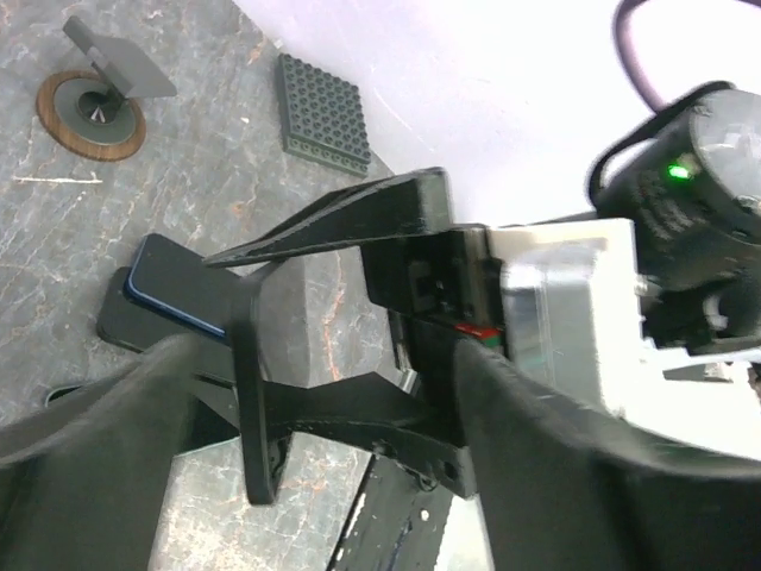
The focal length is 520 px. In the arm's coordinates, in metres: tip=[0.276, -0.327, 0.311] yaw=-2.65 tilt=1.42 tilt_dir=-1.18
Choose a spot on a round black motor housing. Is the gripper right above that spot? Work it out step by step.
Round black motor housing: pixel (722, 196)
Going straight down, the gripper lands at: (278, 378)
Offset right in the picture ≈ 0.096 m
Offset up in the picture ≈ 0.045 m
Picture right, in the arm's axes = (cos(yaw), sin(yaw)) = (cos(-2.65), sin(-2.65)) = (-0.882, -0.472)
Picture up, in the arm's axes = (-sin(yaw), cos(yaw)) = (0.472, -0.882)
Move = offset right × picture right + offset up × picture up = 0.096 × (-0.882, -0.472) + 0.045 × (0.472, -0.882) = (-0.063, -0.085) m
Goal = tip + move = (0.276, -0.327) + (-0.063, -0.085) = (0.213, -0.412) m
Length of the move = √((-0.063)² + (-0.085)²) = 0.106 m
Lined up (within 0.02 m)? 0.106 ≥ 0.02, so no
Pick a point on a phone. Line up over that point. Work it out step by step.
Phone: pixel (171, 284)
Going straight down, the gripper lands at: (278, 378)
Offset right in the picture ≈ 0.026 m, ignoring height (the point only appears left of the landing spot because of the viewpoint)
Offset up in the picture ≈ 0.162 m
Picture right, in the arm's axes = (cos(yaw), sin(yaw)) = (cos(-2.65), sin(-2.65)) = (-0.882, -0.472)
Picture up, in the arm's axes = (-sin(yaw), cos(yaw)) = (0.472, -0.882)
Move = offset right × picture right + offset up × picture up = 0.026 × (-0.882, -0.472) + 0.162 × (0.472, -0.882) = (0.054, -0.155) m
Goal = tip + move = (0.276, -0.327) + (0.054, -0.155) = (0.330, -0.482) m
Length of the move = √(0.054² + (-0.155)²) = 0.164 m
Lined up before the move (within 0.02 m)? 0.164 ≥ 0.02, so no
